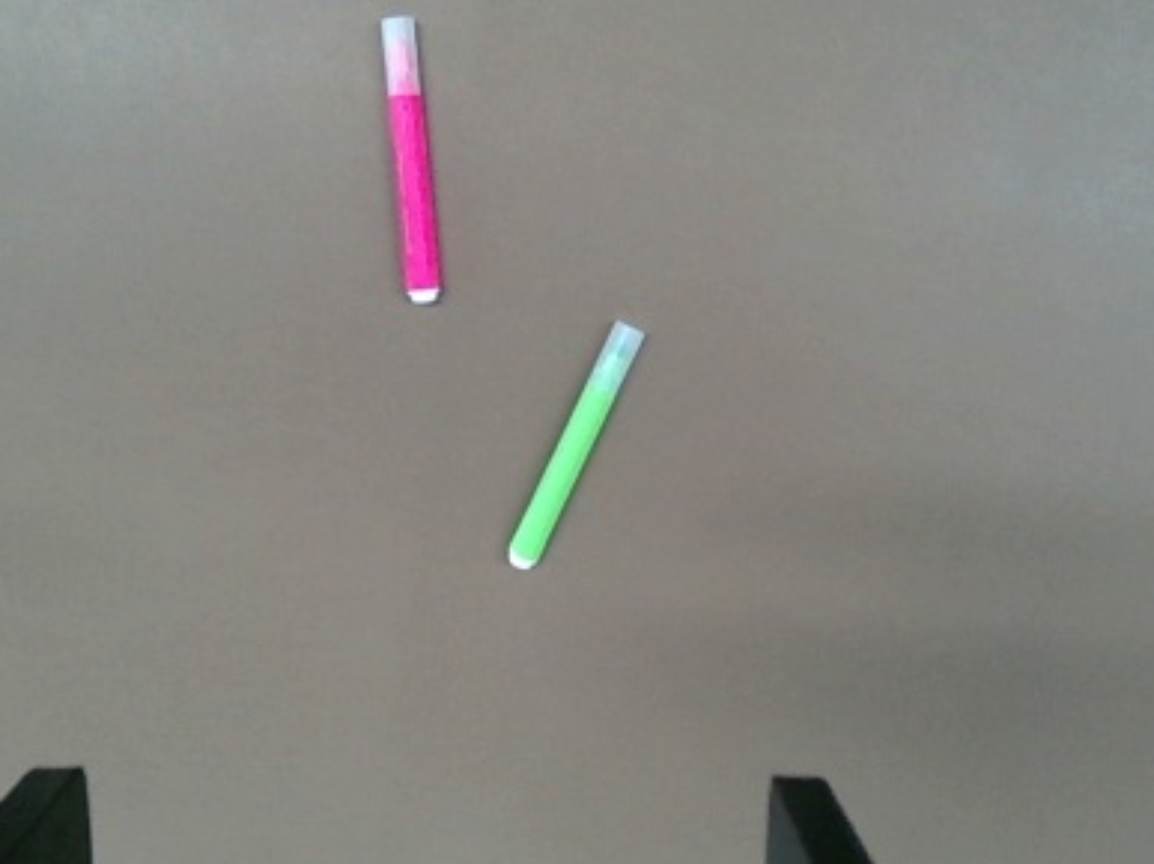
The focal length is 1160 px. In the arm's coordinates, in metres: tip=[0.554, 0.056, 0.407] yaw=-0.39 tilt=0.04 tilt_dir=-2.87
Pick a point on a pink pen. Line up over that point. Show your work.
Pink pen: pixel (401, 31)
Where the gripper would land: (513, 390)
Gap right in the picture ≈ -0.048 m
Gap up in the picture ≈ 0.170 m
Picture right, in the arm's axes = (cos(yaw), sin(yaw)) = (cos(-0.39), sin(-0.39)) = (0.925, -0.380)
Picture up, in the arm's axes = (-sin(yaw), cos(yaw)) = (0.380, 0.925)
Move = gap right × picture right + gap up × picture up = -0.048 × (0.925, -0.380) + 0.170 × (0.380, 0.925) = (0.020, 0.175) m
New position = tip + move = (0.554, 0.056) + (0.020, 0.175) = (0.574, 0.231) m
Length of the move = √(0.020² + 0.175²) = 0.176 m
Already lined up (within 0.02 m)? 0.176 ≥ 0.02, so no
